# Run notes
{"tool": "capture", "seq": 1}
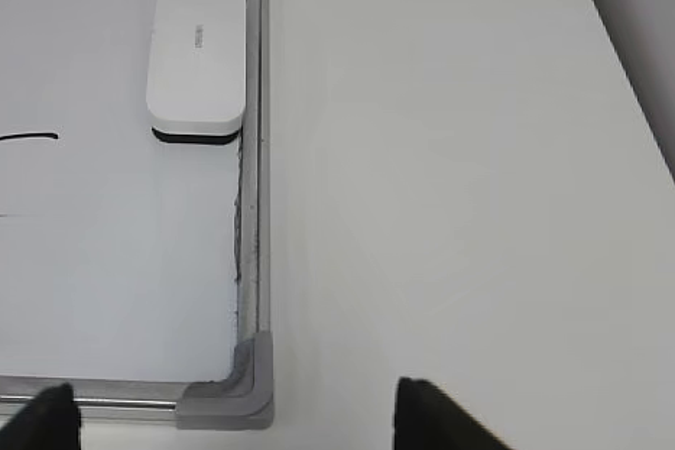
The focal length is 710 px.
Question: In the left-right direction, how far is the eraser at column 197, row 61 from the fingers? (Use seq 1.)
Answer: Left: 1.7 cm

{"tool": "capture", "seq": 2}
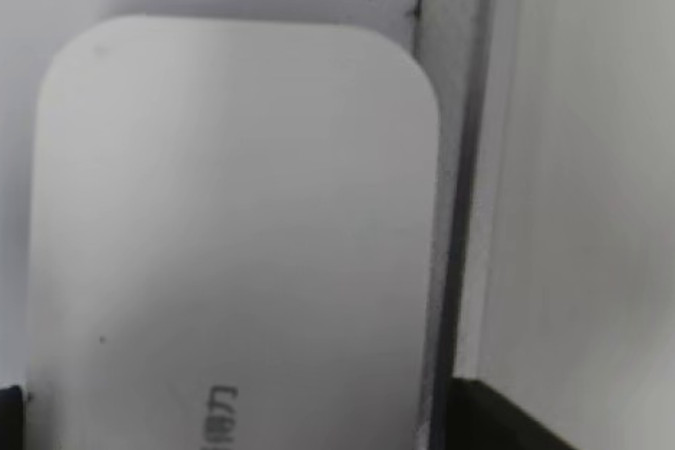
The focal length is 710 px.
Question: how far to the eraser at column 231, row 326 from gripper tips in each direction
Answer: Left: 0.0 cm / up: 2.3 cm / back: 0.4 cm

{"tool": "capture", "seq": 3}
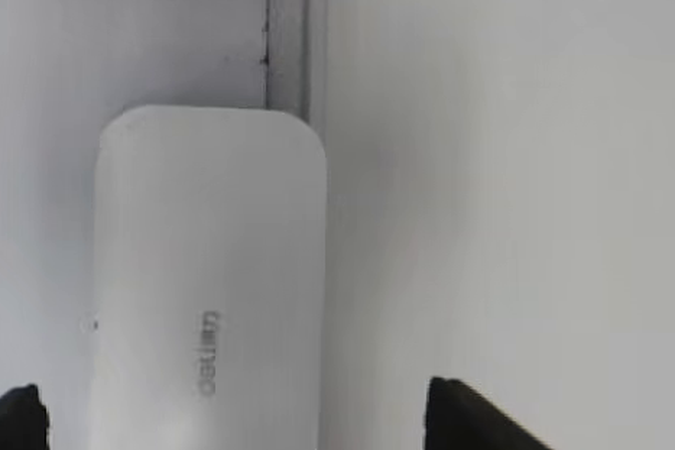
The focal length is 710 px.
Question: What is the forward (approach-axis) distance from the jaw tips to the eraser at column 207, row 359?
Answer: Approximately 7.0 cm

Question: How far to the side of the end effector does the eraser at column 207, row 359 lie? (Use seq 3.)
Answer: Left: 0.6 cm

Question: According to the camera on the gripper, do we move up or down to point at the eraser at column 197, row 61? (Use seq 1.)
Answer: Up

